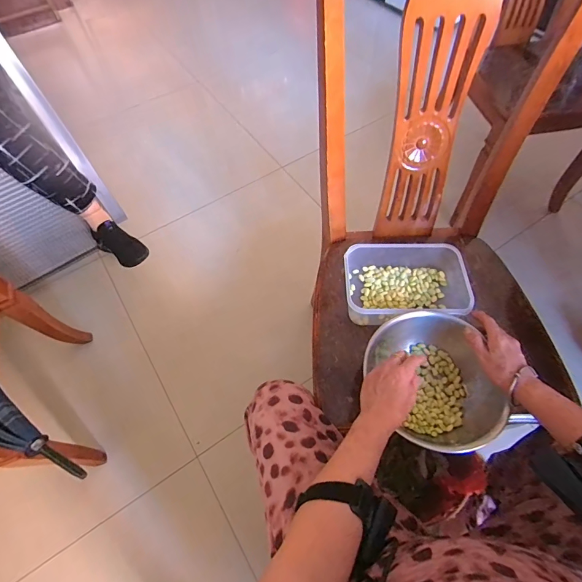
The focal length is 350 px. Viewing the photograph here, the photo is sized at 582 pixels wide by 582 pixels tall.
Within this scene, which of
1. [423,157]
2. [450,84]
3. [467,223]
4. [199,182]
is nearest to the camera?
[450,84]

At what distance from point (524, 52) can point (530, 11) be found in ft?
0.459

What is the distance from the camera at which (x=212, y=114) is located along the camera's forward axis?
5.762ft

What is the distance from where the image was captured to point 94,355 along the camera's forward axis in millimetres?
1119

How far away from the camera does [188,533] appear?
868 mm

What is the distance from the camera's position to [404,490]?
0.752 metres

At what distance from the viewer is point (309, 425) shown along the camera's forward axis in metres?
0.524

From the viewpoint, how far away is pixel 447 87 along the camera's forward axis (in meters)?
0.588

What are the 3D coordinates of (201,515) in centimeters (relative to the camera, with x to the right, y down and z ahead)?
(-22.9, 57.2, 88.4)

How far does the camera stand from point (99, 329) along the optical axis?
3.829 feet

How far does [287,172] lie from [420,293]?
1.000m

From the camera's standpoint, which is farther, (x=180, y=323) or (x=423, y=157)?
(x=180, y=323)

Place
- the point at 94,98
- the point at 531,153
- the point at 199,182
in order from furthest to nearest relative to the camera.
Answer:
1. the point at 94,98
2. the point at 199,182
3. the point at 531,153

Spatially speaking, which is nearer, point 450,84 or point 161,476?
point 450,84

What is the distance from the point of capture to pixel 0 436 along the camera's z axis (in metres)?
0.517

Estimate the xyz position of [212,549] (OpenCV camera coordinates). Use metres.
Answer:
(-0.191, 0.631, 0.845)

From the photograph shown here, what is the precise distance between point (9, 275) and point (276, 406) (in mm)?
1085

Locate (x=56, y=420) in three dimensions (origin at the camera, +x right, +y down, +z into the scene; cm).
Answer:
(-68.5, 37.7, 101.2)

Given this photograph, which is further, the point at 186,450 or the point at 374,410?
the point at 186,450

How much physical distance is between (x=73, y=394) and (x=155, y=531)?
0.470 meters

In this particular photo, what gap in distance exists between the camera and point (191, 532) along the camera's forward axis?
0.867 m

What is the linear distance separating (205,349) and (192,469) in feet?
1.153

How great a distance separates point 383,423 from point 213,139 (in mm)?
1636
